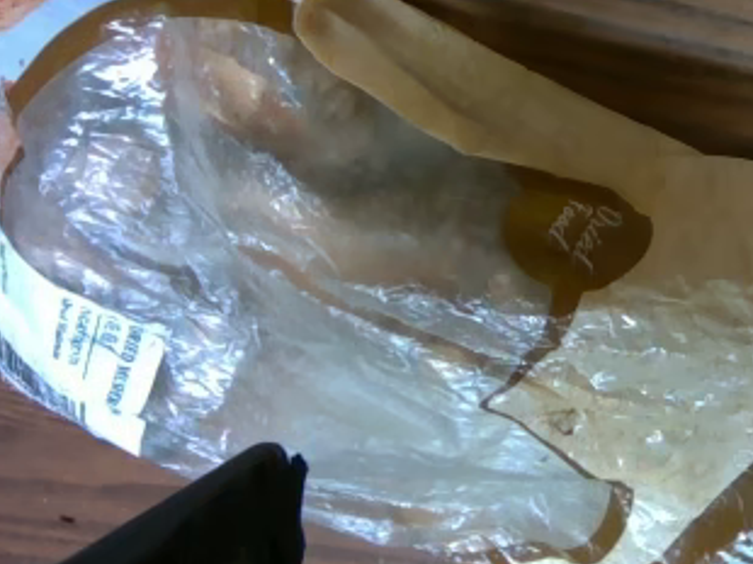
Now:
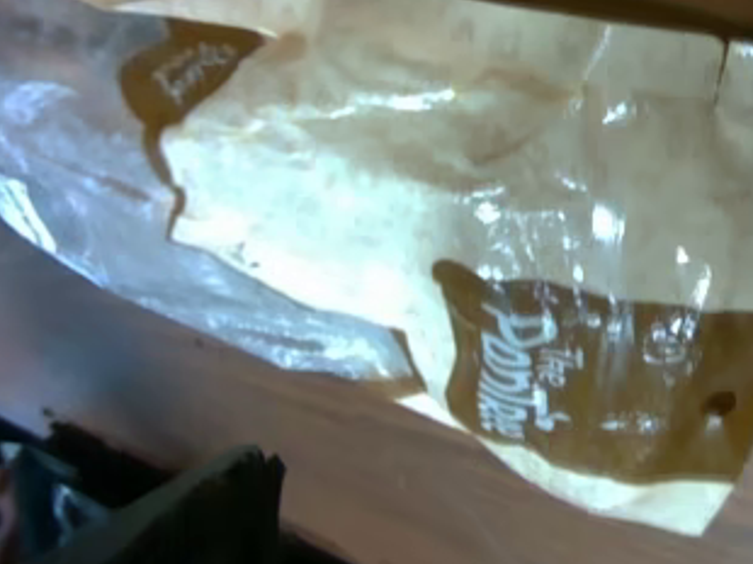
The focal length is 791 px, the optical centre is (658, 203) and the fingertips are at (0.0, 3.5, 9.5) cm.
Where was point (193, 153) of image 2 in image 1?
[614, 321]
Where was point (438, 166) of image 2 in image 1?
out of view
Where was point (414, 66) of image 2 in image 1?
out of view
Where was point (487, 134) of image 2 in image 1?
out of view
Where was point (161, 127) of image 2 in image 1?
[579, 291]
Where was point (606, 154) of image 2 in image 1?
out of view
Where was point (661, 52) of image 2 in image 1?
out of view
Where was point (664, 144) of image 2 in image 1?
out of view
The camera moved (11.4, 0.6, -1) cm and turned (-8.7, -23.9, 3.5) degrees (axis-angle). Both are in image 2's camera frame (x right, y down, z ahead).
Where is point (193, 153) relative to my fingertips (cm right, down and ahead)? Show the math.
Same point in image 1: (614, 321)
Lens distortion: small
Without the rotation = (614, 321) rotated by (8.7, 23.9, -3.5) degrees = (960, 194)
Disparity in x = 960 - 193 = 767 px
Pixels from centre = 960 - 658 = 302 px
Depth = (focal length · move right - pixels from centre · move ahead) / disparity = (791 · 11.4 - 302 · (-1)) / 767 = (9017.4 - (-302)) / 767 = 9319.4 / 767 = 12.2 cm
Right of the camera = (x - centre x) · depth / focal length = (193 - 658) · 12.2 / 791 = -7.2 cm
Down from the camera = (y - centre y) · depth / focal length = (153 - 203) · 12.2 / 791 = -0.8 cm
Offset = (right, down, depth) - fingertips = (-7.2, -0.8, 12.2) - (0.0, 3.5, 9.5) = (-7.2, -4.3, 2.7) cm
Between the fingers? no
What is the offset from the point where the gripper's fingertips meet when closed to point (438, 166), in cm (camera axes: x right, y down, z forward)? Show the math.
Same point in image 1: out of view, so can't triangulate
Depth ≈ 11.0 cm
Right of the camera = (x - centre x) · depth / focal length = (438 - 658) · 11.0 / 791 = -3.1 cm
Down from the camera = (y - centre y) · depth / focal length = (166 - 203) · 11.0 / 791 = -0.5 cm
Offset = (right, down, depth) - fingertips = (-3.1, -0.5, 11.0) - (0.0, 3.5, 9.5) = (-3.1, -4.0, 1.5) cm
Between the fingers? no
